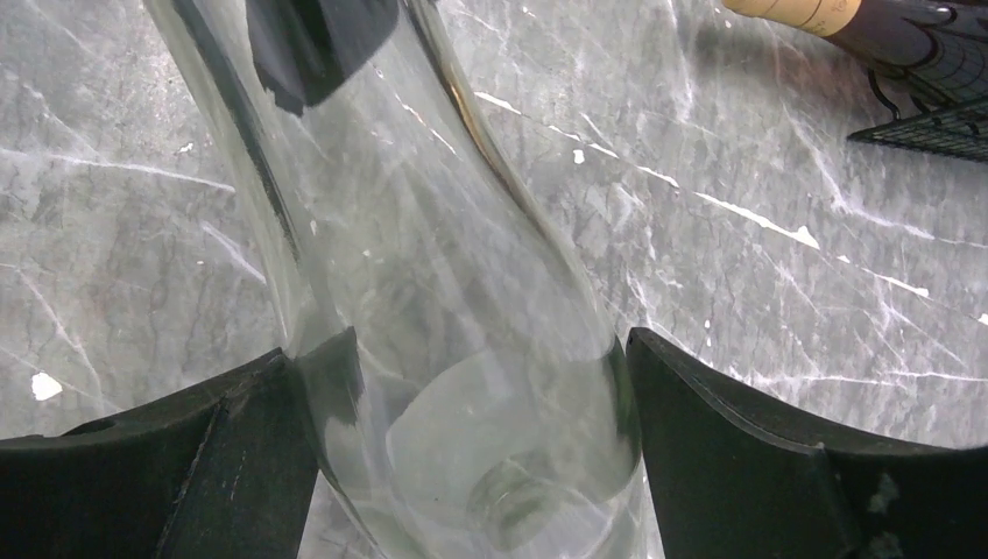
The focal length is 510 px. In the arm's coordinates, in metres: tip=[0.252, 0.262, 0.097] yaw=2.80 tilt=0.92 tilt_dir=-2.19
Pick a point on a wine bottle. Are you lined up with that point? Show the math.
Wine bottle: at (914, 40)
Where the gripper would land, going straight down: (468, 334)
Gap right in the picture: about 0.252 m
Gap up in the picture: about 0.146 m
Picture right, in the arm's axes = (cos(yaw), sin(yaw)) = (cos(2.80), sin(2.80)) = (-0.942, 0.335)
Picture up, in the arm's axes = (-sin(yaw), cos(yaw)) = (-0.335, -0.942)
Move = gap right * picture right + gap up * picture up = 0.252 * (-0.942, 0.335) + 0.146 * (-0.335, -0.942) = (-0.286, -0.053) m
New position = tip + move = (0.252, 0.262) + (-0.286, -0.053) = (-0.034, 0.209) m
Distance to move = sqrt((-0.286)^2 + (-0.053)^2) = 0.291 m
Lined up (within 0.02 m)? 0.291 >= 0.02, so no
